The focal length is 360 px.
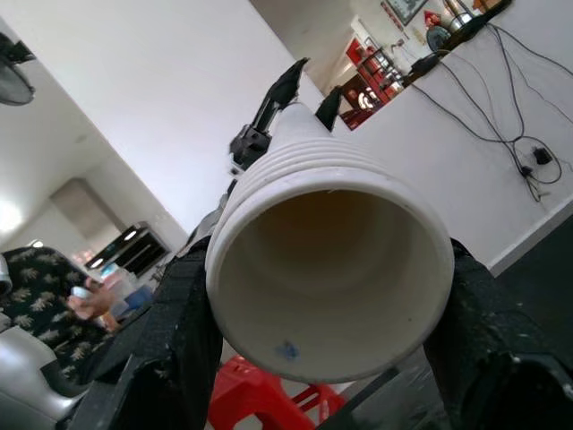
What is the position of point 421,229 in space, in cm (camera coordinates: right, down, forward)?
(2.6, 0.4, 7.2)

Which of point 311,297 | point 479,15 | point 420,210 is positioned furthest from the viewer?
point 479,15

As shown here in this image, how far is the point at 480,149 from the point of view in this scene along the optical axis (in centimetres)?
133.8

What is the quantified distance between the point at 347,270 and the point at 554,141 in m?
1.601

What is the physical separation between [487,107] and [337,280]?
147.4 centimetres

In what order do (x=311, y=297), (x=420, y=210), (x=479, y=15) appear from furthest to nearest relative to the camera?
(x=479, y=15) > (x=311, y=297) > (x=420, y=210)

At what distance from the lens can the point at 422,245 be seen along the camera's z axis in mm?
75

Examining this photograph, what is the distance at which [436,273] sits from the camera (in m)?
0.070

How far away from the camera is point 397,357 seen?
7.5 centimetres

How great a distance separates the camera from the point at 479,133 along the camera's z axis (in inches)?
52.47

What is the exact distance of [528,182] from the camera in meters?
1.354

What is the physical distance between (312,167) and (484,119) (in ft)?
4.883

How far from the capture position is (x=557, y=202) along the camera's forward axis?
4.474 feet

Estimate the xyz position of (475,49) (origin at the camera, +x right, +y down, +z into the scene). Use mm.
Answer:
(681, -582, 1308)

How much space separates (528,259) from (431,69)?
4.022 feet

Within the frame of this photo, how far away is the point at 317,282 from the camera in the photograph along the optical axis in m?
0.103

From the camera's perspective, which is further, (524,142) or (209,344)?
(524,142)

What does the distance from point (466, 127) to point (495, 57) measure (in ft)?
0.878

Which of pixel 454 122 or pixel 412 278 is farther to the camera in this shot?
pixel 454 122

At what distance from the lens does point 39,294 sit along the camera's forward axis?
4.635ft

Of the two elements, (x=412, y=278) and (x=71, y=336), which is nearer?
(x=412, y=278)

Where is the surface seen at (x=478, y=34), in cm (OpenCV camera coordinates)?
(68.8, -63.4, 130.3)
